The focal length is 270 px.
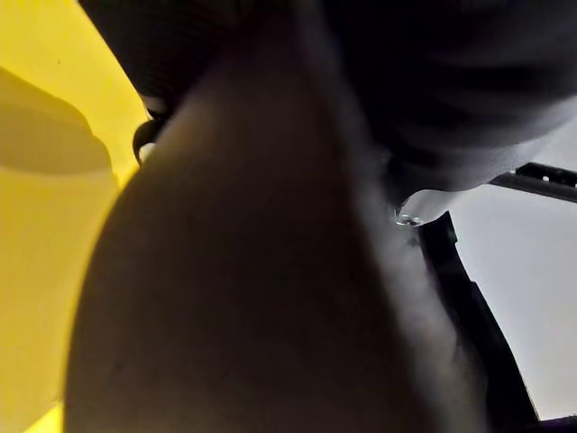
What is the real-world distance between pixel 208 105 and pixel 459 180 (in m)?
0.08

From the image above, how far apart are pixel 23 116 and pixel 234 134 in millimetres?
72

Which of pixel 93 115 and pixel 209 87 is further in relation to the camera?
pixel 93 115

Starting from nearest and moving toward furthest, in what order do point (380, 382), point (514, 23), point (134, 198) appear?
point (514, 23) → point (380, 382) → point (134, 198)

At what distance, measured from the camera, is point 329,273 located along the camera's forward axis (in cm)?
8.2

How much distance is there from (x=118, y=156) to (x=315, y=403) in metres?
0.16

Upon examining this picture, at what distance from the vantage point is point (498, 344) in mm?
87

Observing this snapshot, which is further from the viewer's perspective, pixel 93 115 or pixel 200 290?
pixel 93 115

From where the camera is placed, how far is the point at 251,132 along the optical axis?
0.275 ft

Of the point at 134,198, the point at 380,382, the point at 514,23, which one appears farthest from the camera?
the point at 134,198

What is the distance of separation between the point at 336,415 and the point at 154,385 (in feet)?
0.17

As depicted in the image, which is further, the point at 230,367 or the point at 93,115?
the point at 93,115

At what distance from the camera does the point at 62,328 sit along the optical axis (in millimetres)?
147

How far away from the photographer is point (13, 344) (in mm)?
121

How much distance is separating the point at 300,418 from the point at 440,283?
64mm

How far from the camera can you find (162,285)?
0.09 m

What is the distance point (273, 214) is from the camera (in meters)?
0.08

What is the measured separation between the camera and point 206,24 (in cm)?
6.9

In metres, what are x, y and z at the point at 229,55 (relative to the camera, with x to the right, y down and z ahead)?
(-0.019, -0.049, 0.077)

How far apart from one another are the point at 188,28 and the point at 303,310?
83 millimetres

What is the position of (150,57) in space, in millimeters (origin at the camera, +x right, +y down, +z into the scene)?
(-42, -50, 78)

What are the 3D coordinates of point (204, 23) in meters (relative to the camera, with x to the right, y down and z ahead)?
(-0.023, -0.052, 0.067)

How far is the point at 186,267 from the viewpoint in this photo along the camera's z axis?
0.09m
